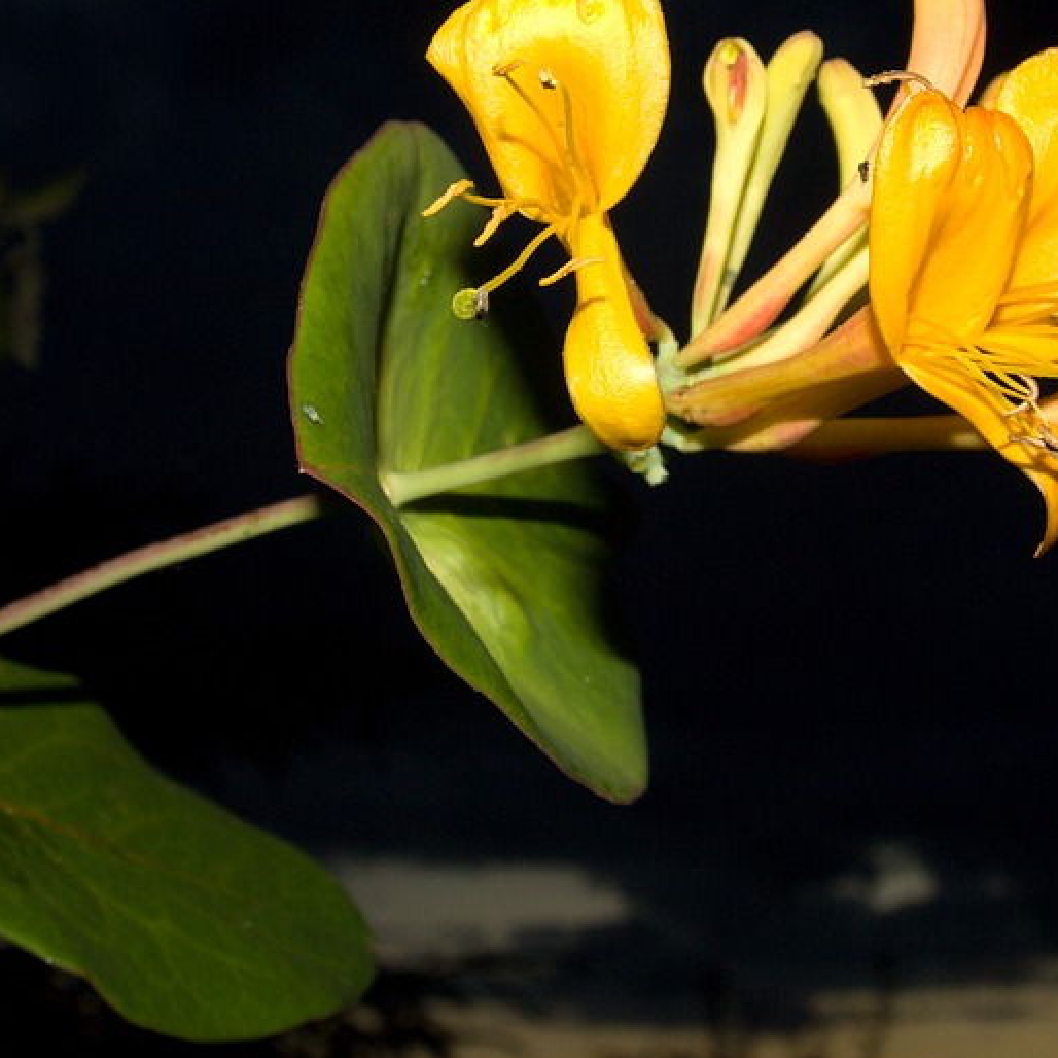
Who is nearer to the camera, the pair of fused leaves at (449, 414) or the plant branch at (54, 595)? Use a full sentence.

Between the pair of fused leaves at (449, 414) and the plant branch at (54, 595), the one more in the foreground is the plant branch.

